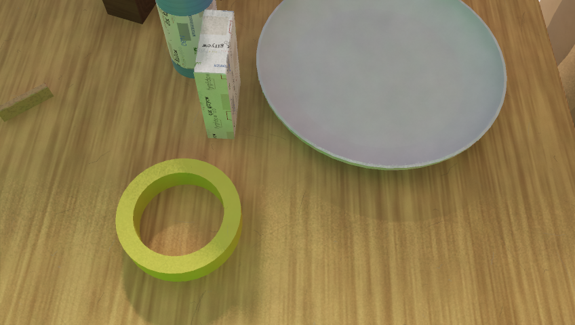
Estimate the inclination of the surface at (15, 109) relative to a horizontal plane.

90 deg

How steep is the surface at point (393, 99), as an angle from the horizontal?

0 deg

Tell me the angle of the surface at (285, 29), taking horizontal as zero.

27 deg

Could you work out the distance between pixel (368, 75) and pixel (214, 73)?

7.5 inches

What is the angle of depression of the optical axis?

62 deg

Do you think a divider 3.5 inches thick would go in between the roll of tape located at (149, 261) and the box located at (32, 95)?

Yes

